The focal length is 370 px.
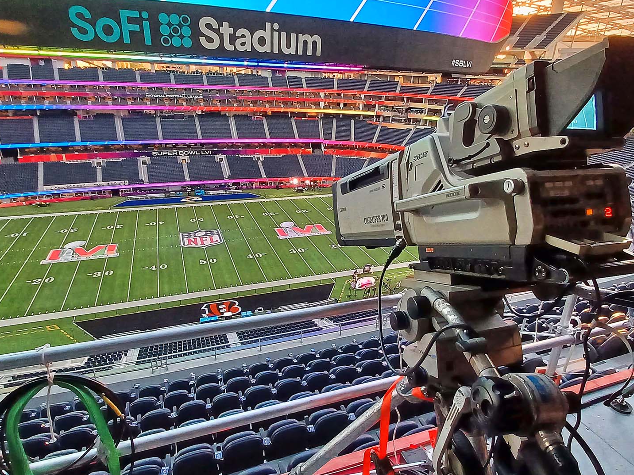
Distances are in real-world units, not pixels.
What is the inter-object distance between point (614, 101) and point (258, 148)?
39.4 m

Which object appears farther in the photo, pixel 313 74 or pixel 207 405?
pixel 313 74

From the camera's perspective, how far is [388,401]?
74.9 inches

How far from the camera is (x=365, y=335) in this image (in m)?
10.4

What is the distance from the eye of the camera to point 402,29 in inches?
132

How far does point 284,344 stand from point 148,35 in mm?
8950

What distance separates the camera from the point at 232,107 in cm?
3939

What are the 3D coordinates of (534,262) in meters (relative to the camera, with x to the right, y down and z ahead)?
(0.80, 0.09, 1.37)

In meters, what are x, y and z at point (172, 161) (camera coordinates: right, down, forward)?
(-13.79, -7.25, 35.45)

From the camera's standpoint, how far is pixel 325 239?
23056mm

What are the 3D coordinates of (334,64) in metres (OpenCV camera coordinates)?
(0.16, -1.59, 3.47)

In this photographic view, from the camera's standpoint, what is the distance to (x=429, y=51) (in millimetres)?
3555

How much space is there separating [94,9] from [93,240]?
22954mm

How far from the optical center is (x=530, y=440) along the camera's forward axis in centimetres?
109

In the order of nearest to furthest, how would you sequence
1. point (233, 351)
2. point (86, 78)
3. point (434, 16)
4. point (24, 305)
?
point (434, 16) → point (233, 351) → point (24, 305) → point (86, 78)

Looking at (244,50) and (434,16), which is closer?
(244,50)

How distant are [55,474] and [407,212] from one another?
2.34 m

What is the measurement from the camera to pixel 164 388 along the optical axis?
282 inches

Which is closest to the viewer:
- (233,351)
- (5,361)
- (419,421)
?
(5,361)

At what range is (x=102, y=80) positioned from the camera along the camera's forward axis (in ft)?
114

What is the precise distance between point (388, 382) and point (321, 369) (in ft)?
15.1

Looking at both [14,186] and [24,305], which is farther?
[14,186]

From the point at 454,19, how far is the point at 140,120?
39.2m
